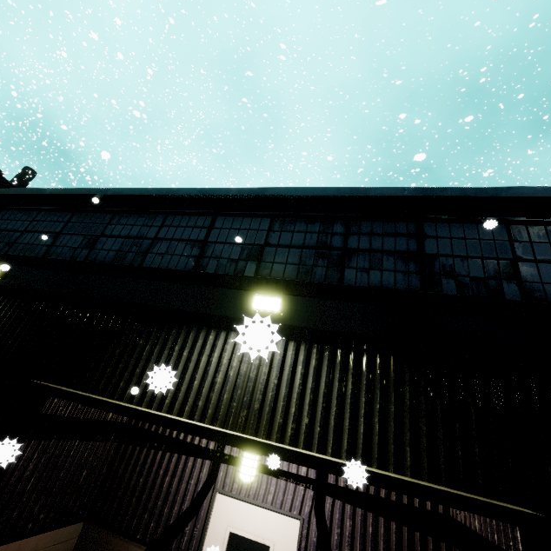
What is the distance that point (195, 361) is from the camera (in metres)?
4.10

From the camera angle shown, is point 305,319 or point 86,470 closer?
point 305,319

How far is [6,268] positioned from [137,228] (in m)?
2.99

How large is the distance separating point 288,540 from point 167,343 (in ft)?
12.0

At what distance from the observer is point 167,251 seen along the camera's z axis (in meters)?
5.57

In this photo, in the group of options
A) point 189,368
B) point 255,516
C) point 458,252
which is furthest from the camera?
point 255,516

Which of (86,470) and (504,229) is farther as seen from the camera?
(86,470)

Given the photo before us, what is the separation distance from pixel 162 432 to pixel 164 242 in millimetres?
3828

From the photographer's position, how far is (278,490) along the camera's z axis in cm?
475

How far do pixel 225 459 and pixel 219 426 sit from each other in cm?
213

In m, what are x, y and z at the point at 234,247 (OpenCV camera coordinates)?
(-0.79, -0.54, 5.28)

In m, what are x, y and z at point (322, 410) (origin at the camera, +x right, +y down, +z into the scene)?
(0.58, 1.67, 3.45)

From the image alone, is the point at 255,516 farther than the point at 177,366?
Yes

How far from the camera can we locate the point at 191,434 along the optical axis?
3138 mm

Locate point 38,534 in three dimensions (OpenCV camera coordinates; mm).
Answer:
(-3616, 3954, 4243)

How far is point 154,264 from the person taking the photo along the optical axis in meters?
5.46

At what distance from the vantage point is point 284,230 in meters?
5.25

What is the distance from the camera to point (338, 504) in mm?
4507

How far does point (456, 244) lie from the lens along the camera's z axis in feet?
14.5

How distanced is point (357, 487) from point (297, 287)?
3.44 m

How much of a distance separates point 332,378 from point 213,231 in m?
3.59

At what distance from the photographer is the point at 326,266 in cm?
467

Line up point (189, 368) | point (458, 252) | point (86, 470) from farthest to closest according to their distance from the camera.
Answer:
point (86, 470) → point (458, 252) → point (189, 368)
